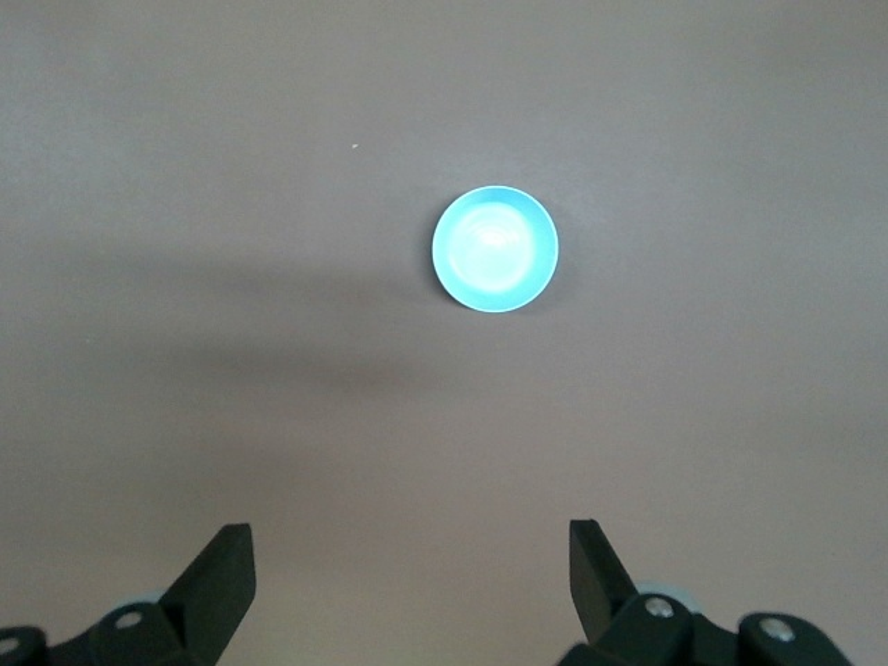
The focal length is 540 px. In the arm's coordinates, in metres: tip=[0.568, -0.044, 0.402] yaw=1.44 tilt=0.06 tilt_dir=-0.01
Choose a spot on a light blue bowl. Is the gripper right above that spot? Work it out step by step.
Light blue bowl: at (494, 243)
Where the gripper would land: (430, 324)
Error right in the image ≈ 0.067 m
Error up in the image ≈ 0.083 m
Image right, in the arm's axes = (cos(yaw), sin(yaw)) = (cos(1.44), sin(1.44)) = (0.130, 0.991)
Image up, in the arm's axes = (-sin(yaw), cos(yaw)) = (-0.991, 0.130)
Move = error right × image right + error up × image up = 0.067 × (0.130, 0.991) + 0.083 × (-0.991, 0.130) = (-0.074, 0.077) m
New position = tip + move = (0.568, -0.044) + (-0.074, 0.077) = (0.494, 0.033) m
Distance to move = √((-0.074)² + 0.077²) = 0.107 m
Lined up (within 0.02 m)? 0.107 ≥ 0.02, so no
